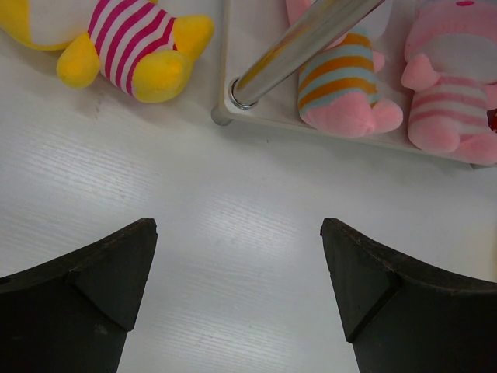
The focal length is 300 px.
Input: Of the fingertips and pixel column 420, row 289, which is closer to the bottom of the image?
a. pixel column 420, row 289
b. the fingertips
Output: a.
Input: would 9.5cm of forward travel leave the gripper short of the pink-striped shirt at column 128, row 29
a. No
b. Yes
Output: b.
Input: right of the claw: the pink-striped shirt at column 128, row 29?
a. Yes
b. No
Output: b.
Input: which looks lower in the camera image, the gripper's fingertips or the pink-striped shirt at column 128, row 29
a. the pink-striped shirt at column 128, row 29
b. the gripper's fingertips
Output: b.
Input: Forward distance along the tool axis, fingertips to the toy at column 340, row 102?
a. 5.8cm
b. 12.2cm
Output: b.
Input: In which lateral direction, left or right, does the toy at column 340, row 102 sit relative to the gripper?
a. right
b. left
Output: a.
